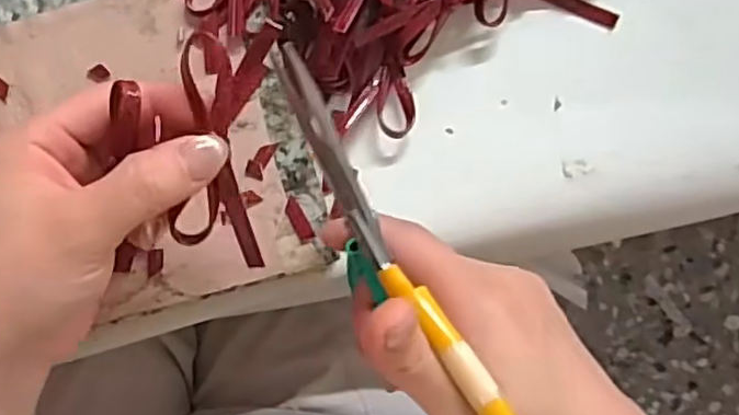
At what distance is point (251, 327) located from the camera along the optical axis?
474 millimetres

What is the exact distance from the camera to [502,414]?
263 mm

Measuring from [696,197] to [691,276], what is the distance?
82.4 centimetres

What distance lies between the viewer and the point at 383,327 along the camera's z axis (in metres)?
0.25

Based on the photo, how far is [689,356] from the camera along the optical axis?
1.16 meters

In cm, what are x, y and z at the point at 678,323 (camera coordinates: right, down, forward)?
(41.8, 15.8, 115.7)

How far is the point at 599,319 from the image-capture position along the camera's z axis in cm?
114.9

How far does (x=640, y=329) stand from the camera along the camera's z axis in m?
1.16

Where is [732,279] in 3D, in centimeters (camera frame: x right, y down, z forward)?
(49.7, 9.6, 117.2)

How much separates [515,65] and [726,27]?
101mm

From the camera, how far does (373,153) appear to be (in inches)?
14.61

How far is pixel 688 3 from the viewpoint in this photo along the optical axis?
1.279 feet

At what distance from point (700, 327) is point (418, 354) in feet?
3.30

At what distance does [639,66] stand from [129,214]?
0.883ft

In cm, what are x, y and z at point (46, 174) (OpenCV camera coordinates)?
(-11.3, -1.1, 23.8)

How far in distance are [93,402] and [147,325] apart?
0.14 m

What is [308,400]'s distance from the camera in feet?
1.50
